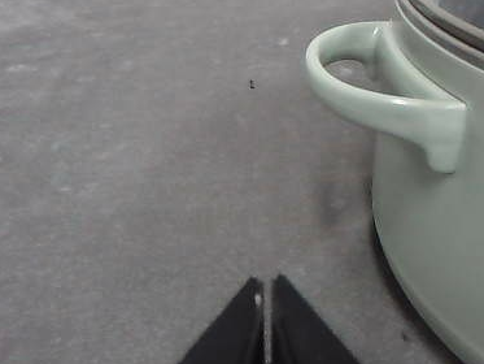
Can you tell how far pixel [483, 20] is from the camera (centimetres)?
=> 28.0 centimetres
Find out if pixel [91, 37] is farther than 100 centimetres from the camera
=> no
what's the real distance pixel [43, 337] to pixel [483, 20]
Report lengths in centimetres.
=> 25.8 centimetres
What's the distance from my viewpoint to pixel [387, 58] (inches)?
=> 8.3 inches
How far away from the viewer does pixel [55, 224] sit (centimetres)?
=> 35.1 centimetres
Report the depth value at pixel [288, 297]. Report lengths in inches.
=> 4.7 inches
